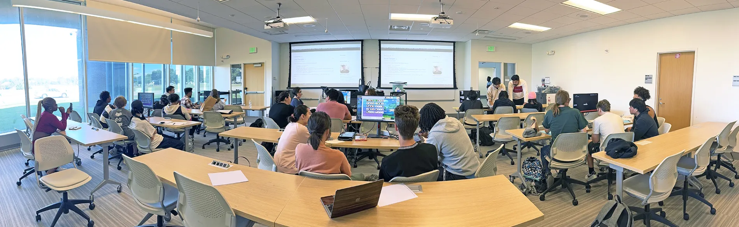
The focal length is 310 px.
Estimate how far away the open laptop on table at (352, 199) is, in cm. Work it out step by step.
Endpoints: (321, 202), (383, 186)
Actual size ≈ 31.0 cm
Size in the image = √((383 − 321)² + (202 − 186)²) = 64 px
Depth = focal length × actual size / size in the image = 310 × 31.0 / 64 = 150.2 cm
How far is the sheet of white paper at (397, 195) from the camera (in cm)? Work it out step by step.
Endpoints: (377, 205), (417, 195)
Actual size ≈ 23.9 cm
Size in the image = √((417 − 377)² + (205 − 195)²) = 41 px
Depth = focal length × actual size / size in the image = 310 × 23.9 / 41 = 180.7 cm
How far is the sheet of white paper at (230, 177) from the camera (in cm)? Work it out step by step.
Endpoints: (209, 180), (245, 176)
Actual size ≈ 24.4 cm
Size in the image = √((245 − 209)² + (180 − 176)²) = 36 px
Depth = focal length × actual size / size in the image = 310 × 24.4 / 36 = 210.1 cm
